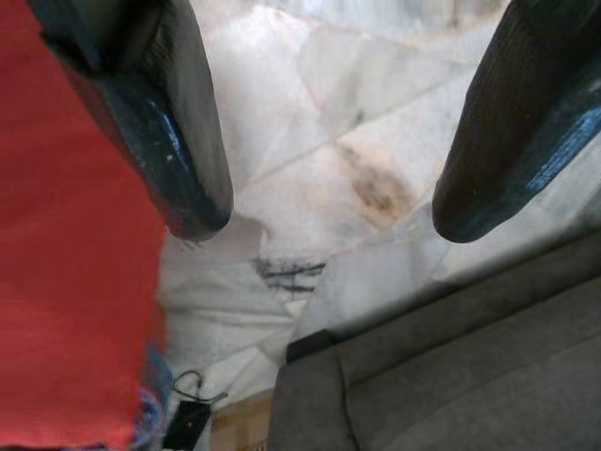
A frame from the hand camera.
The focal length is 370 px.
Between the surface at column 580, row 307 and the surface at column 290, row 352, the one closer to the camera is the surface at column 580, row 307.
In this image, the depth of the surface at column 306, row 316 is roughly 1014 mm.
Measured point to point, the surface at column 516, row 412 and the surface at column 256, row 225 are 624 mm apart.
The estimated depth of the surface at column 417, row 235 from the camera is 914 mm.
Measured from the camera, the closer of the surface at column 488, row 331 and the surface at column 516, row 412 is the surface at column 516, row 412.
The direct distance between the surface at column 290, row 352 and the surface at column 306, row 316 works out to 115 mm.
